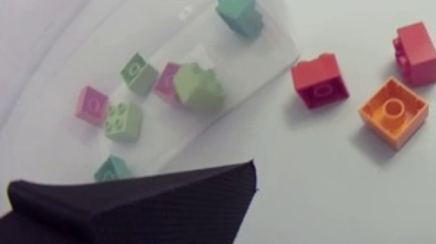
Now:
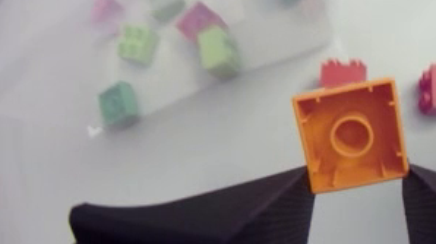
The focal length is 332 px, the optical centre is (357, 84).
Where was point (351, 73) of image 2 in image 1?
[321, 65]
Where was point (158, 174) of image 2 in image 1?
hidden
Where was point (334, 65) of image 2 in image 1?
[303, 64]
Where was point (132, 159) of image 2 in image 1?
hidden
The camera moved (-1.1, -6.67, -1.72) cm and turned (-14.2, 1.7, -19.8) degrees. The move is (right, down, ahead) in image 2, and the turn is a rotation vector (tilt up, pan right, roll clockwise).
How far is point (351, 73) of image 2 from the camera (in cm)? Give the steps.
In image 1: (321, 65)
Lens distortion: small
With the camera's turn undone = (321, 65) rotated by (14.2, -1.7, 19.8) degrees = (333, -33)
Shift in y = -33 - 73 = -106 px
Pixels from centre = -33 - 84 = -117 px
Depth = (focal length * move down - pixels from centre * move ahead) / shift = (332 * (-6.67) - (-117) * (-1.72)) / (-106) = (-2214.44 - 201.24) / (-106) = -2415.68 / (-106) = 22.8 cm
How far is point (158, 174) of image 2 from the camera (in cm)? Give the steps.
In image 1: hidden, so can't triangulate
Estimated depth ≈ 23.8 cm
